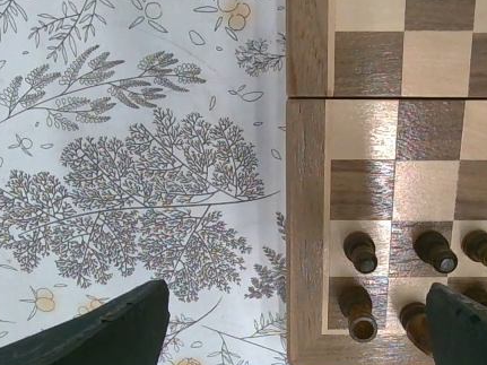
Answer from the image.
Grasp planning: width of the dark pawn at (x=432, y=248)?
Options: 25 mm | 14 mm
14 mm

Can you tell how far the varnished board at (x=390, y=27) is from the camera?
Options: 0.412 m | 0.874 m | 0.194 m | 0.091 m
0.194 m

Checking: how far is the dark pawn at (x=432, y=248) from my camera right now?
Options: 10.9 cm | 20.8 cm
20.8 cm

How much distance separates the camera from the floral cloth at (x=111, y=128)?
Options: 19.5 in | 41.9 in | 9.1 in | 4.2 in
9.1 in

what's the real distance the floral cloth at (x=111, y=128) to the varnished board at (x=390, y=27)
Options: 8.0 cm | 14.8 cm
14.8 cm

